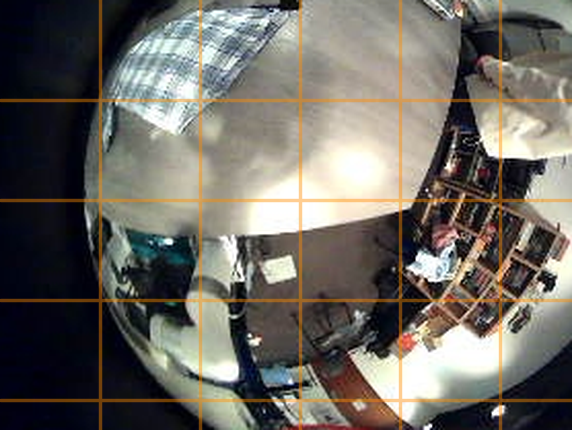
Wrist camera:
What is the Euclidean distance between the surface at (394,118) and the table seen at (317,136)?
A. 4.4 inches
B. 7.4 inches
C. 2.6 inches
B
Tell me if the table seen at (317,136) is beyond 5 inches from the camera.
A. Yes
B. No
A
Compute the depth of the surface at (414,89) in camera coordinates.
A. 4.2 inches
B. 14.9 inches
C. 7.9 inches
C
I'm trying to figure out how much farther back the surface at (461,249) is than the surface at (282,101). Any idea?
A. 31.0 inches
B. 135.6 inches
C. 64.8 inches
A
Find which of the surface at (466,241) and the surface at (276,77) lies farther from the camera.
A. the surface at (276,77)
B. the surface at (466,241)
B
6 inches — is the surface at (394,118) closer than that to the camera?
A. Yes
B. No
B
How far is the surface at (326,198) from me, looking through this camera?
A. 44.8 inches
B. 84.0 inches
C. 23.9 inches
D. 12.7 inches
D
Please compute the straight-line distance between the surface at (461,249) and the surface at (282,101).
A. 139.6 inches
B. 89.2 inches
B
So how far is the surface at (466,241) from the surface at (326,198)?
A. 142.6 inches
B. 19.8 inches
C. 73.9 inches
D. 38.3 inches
C
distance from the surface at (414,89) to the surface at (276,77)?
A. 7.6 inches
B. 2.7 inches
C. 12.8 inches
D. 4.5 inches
C
